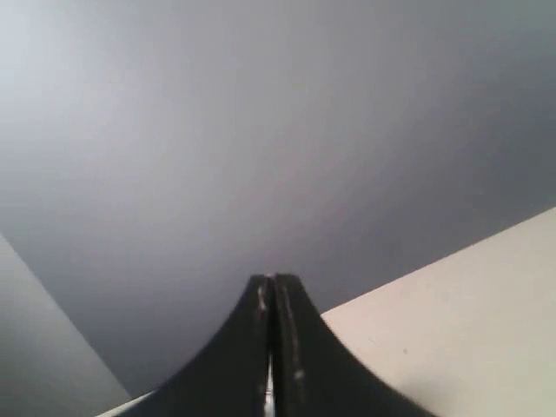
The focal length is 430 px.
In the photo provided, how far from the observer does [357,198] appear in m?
0.933

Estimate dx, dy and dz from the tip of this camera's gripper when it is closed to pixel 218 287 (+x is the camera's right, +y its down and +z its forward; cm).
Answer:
(-14.4, 20.7, 93.8)

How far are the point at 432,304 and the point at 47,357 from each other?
1113 millimetres

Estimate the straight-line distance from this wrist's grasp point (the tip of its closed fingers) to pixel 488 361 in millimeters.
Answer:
424

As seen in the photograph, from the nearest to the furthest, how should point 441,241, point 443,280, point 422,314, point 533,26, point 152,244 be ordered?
point 422,314, point 443,280, point 533,26, point 441,241, point 152,244

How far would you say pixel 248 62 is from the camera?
88.7 centimetres

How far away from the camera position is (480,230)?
92.0 centimetres

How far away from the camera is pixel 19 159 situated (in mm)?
1003

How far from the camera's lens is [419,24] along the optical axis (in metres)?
0.834

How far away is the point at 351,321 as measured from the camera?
2.183 ft

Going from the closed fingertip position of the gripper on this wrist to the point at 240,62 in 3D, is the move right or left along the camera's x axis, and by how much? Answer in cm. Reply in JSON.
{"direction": "left", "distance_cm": 7.6}

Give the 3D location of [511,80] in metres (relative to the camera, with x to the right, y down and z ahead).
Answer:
(0.452, -0.214, 0.834)

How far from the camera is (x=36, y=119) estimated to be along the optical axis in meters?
0.960

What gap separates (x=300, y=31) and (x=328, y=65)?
0.088 meters

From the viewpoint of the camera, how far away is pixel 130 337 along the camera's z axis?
1.158 m

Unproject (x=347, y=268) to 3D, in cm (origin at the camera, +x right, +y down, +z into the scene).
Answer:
(16.3, 17.9, 98.5)

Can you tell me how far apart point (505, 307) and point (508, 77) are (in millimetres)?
516

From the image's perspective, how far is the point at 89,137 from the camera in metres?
0.970

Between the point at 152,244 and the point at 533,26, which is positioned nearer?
the point at 533,26

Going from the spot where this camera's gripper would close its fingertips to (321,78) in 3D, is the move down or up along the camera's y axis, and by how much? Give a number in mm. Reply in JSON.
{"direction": "up", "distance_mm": 262}

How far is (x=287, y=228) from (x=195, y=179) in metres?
0.240

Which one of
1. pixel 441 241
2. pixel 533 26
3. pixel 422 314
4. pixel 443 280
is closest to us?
pixel 422 314

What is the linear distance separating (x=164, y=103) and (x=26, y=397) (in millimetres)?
996

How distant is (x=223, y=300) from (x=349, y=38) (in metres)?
0.672

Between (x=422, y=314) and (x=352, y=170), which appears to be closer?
(x=422, y=314)

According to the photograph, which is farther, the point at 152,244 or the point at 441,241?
the point at 152,244

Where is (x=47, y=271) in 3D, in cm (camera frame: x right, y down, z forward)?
(-59.9, 21.0, 112.8)
